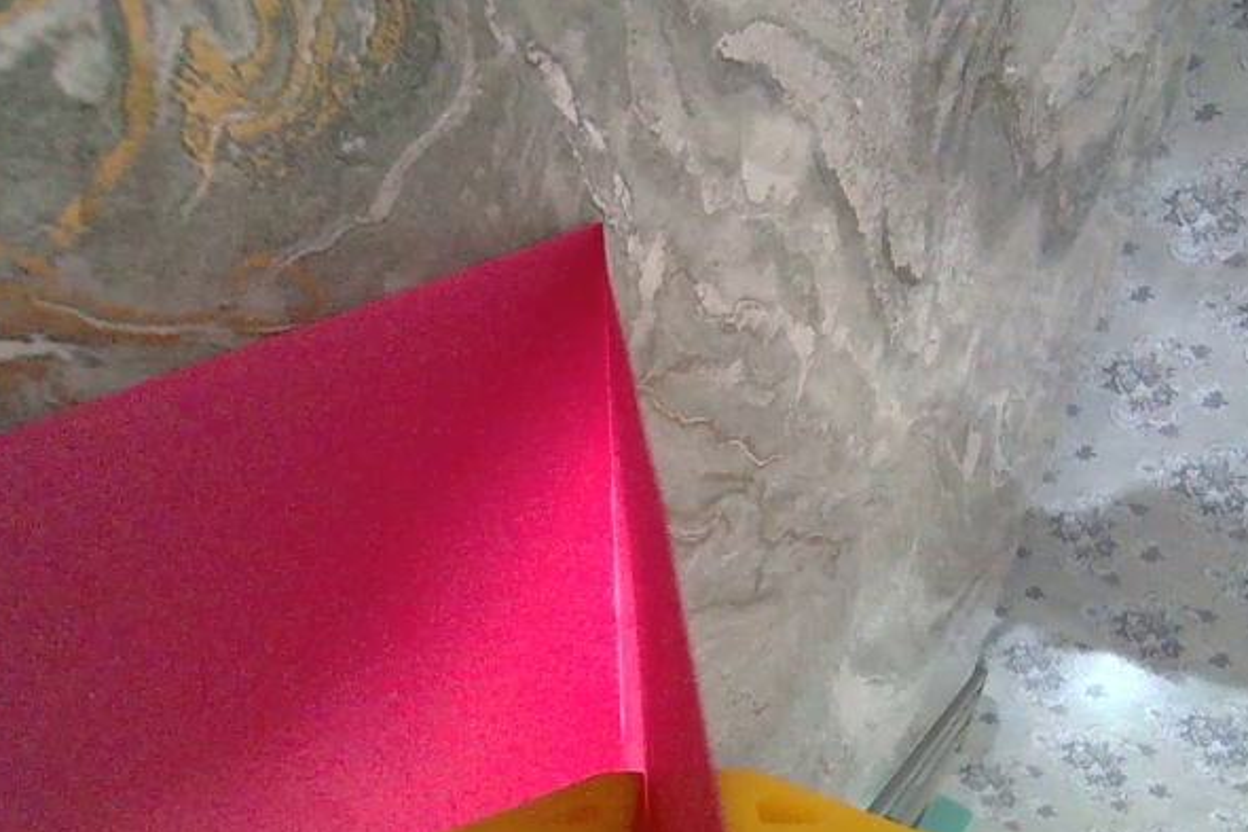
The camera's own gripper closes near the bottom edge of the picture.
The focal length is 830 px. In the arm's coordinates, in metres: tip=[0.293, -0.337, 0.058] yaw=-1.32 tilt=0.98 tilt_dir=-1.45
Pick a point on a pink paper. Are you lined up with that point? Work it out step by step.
Pink paper: at (318, 608)
Where the gripper would land if it went straight down: (456, 691)
Error right in the image ~ -0.014 m
Error up in the image ~ 0.022 m
Image right, in the arm's axes = (cos(yaw), sin(yaw)) = (cos(-1.32), sin(-1.32)) = (0.248, -0.969)
Image up, in the arm's axes = (-sin(yaw), cos(yaw)) = (0.969, 0.248)
Move = error right * image right + error up * image up = -0.014 * (0.248, -0.969) + 0.022 * (0.969, 0.248) = (0.018, 0.019) m
Target = tip + move = (0.293, -0.337) + (0.018, 0.019) = (0.311, -0.318) m
Distance to move = sqrt(0.018**2 + 0.019**2) = 0.026 m
Lined up (within 0.02 m)? 0.026 >= 0.02, so no
